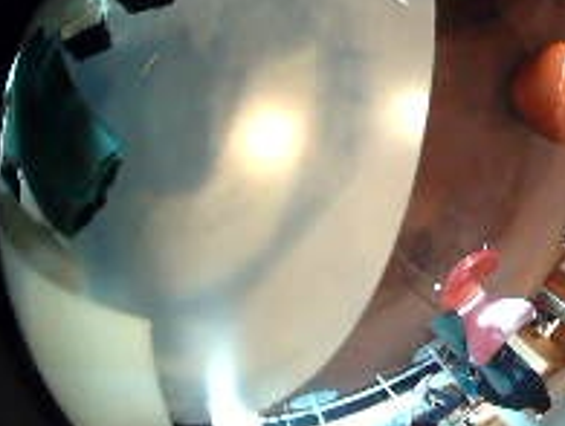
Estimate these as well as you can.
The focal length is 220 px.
What's the distance from my viewpoint to the spot at pixel (366,236)?
a: 0.080 meters
b: 0.130 meters
=> b: 0.130 meters
What's the distance from my viewpoint to the spot at pixel (210,314)?
a: 1.105 meters
b: 0.290 meters
c: 0.566 meters
d: 0.148 meters
=> d: 0.148 meters
What's the distance from my viewpoint to the spot at pixel (372,360)?
a: 0.981 meters
b: 1.988 meters
=> b: 1.988 meters
What's the distance from my viewpoint to the spot at pixel (401,97)?
a: 0.151 meters
b: 0.088 meters
=> b: 0.088 meters
What's the distance from my viewpoint to the spot at pixel (401,163)?
a: 0.107 meters
b: 0.069 meters
=> a: 0.107 meters
What's the distance from my viewpoint to the spot at pixel (427,227)?
a: 0.776 meters
b: 2.448 meters
c: 1.669 meters
d: 1.138 meters
=> d: 1.138 meters
